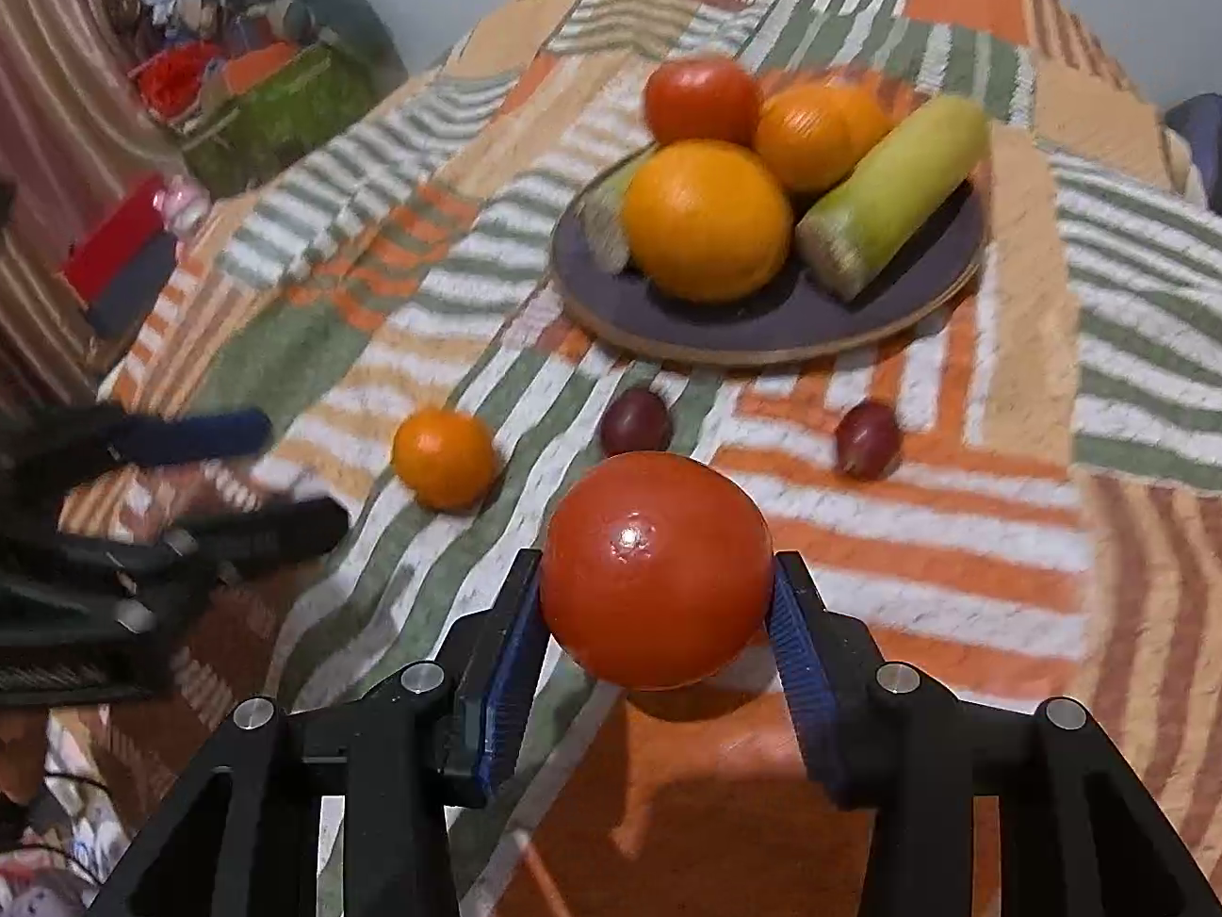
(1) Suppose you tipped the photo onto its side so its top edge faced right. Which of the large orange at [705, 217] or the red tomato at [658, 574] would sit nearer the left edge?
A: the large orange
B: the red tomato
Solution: B: the red tomato
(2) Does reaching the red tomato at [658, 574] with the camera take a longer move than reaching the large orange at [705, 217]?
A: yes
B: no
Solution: B: no
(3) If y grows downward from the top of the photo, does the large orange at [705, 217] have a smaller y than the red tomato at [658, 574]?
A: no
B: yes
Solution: B: yes
